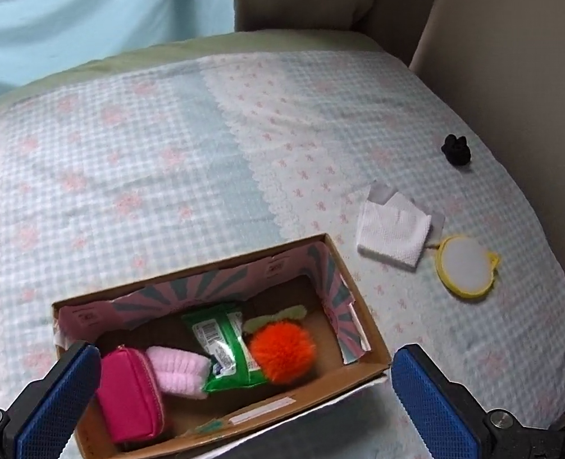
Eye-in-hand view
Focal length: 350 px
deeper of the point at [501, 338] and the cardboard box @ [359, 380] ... The point at [501, 338]
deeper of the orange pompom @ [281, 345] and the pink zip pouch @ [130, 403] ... The orange pompom
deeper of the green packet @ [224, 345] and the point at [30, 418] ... The green packet @ [224, 345]
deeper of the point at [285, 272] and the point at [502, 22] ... The point at [502, 22]
